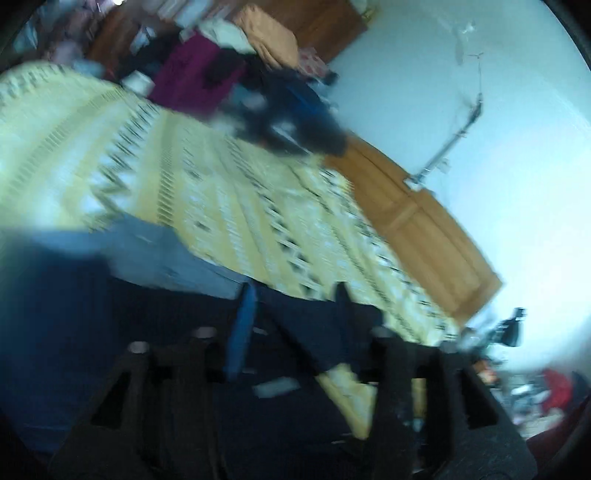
range to the light blue garment located at (159, 250) (inches) = 12.2
the light blue garment located at (159, 250)–the yellow patterned bedspread located at (221, 177) distance (inches) = 15.9
the yellow patterned bedspread located at (221, 177) compared to the spot at pixel (273, 85), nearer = yellow patterned bedspread located at (221, 177)
the spot at pixel (431, 255) depth value (inches) = 38.6
lens-to-wooden headboard located at (425, 222) distance (inches) = 40.5
distance camera to the spot at pixel (246, 107) (inches) = 47.5
